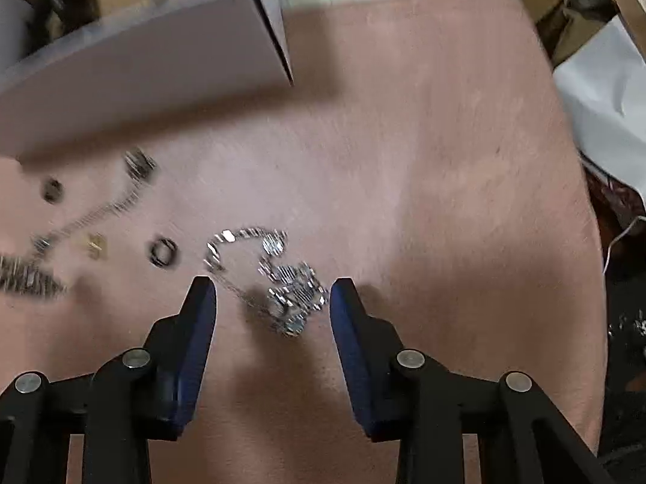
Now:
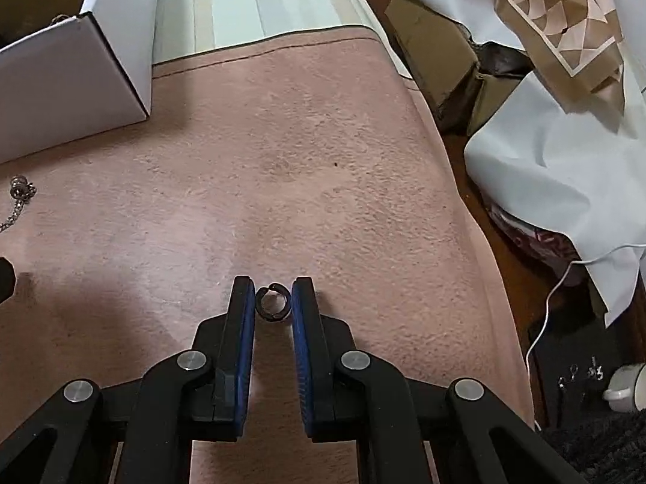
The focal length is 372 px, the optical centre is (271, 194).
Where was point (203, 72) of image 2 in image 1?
[345, 28]
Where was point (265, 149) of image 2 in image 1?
[428, 129]
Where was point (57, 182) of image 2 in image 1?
[183, 157]
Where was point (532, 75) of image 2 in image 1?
[617, 20]
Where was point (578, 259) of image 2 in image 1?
[644, 215]
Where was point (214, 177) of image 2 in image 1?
[378, 158]
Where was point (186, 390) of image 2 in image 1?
on the gripper
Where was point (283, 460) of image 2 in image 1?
hidden
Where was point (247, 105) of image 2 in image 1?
[404, 75]
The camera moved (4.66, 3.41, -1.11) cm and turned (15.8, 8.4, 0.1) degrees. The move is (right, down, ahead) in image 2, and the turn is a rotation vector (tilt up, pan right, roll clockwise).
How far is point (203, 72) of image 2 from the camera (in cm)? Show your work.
Match in image 1: (345, 28)
Lens distortion: too large to triangulate
Estimated depth ≈ 18.9 cm
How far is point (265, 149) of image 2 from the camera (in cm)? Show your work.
Match in image 1: (428, 129)
Lens distortion: too large to triangulate
Estimated depth ≈ 16.5 cm
